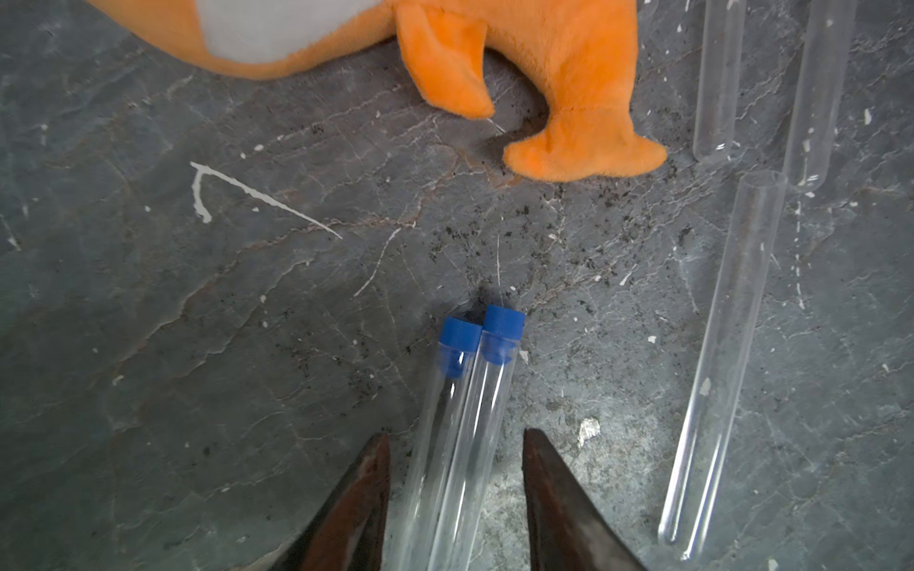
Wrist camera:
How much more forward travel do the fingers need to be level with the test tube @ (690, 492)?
about 1.7 cm
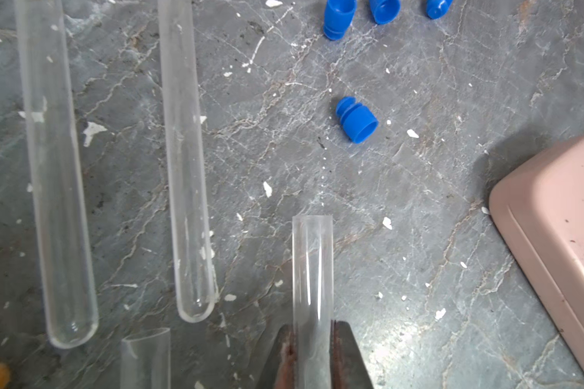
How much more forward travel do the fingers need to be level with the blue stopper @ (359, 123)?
about 6.4 cm
